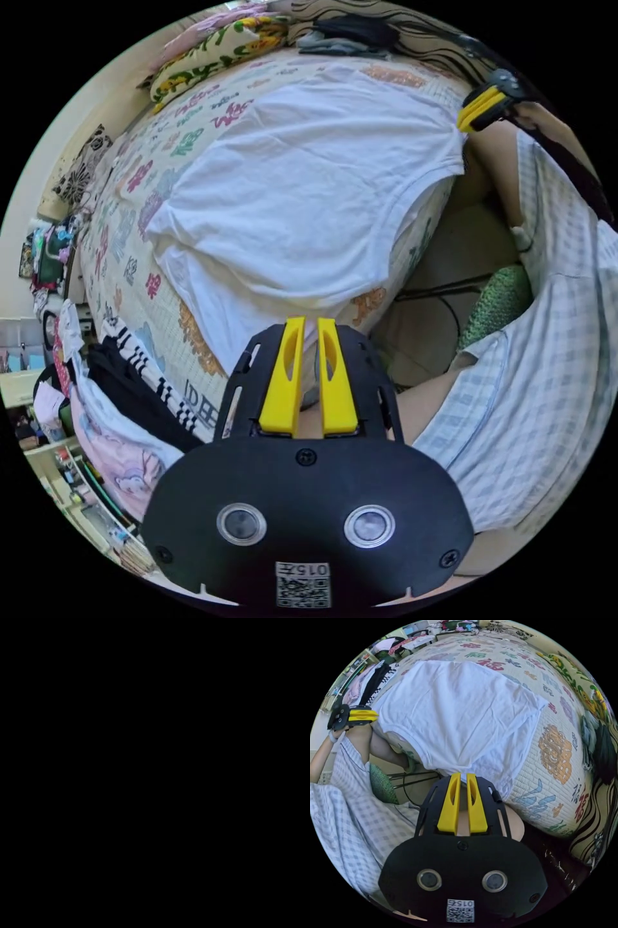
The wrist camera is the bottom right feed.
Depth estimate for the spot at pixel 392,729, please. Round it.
The range from the camera to the spot at pixel 392,729 is 24 cm.
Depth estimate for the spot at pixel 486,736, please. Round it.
The range from the camera to the spot at pixel 486,736 is 20 cm.
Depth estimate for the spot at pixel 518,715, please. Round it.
The range from the camera to the spot at pixel 518,715 is 20 cm.
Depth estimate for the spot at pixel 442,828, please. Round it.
The range from the camera to the spot at pixel 442,828 is 6 cm.
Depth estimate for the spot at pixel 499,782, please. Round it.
The range from the camera to the spot at pixel 499,782 is 21 cm.
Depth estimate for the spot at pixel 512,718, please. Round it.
The range from the camera to the spot at pixel 512,718 is 20 cm.
